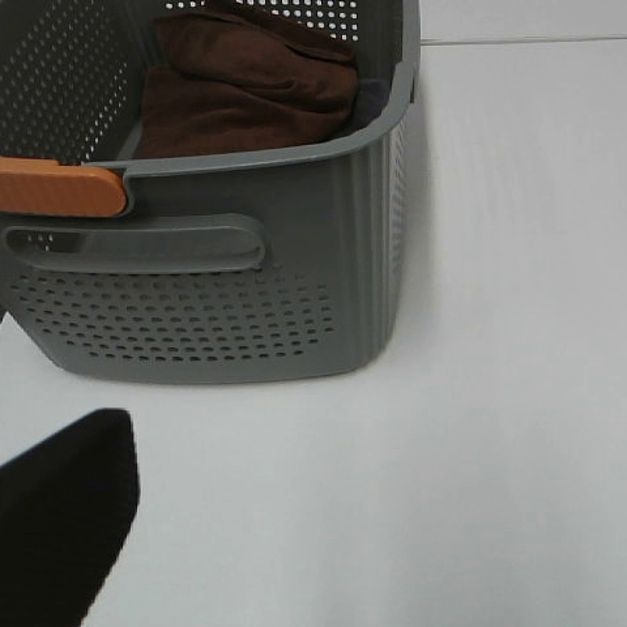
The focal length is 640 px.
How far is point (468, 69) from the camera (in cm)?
58.7
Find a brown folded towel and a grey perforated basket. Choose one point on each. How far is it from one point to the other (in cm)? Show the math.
Brown folded towel: pixel (243, 85), depth ≈ 48.9 cm
Grey perforated basket: pixel (243, 261), depth ≈ 28.9 cm
Gap in the image plane ≈ 14.8 cm
Depth gap = 48.9 − 28.9 = 20.0 cm
Distance = √(gap in the image plane² + depth gap²) = √(14.8² + 20.0²) = 24.9 cm
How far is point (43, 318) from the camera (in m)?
0.335
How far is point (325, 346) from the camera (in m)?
0.355
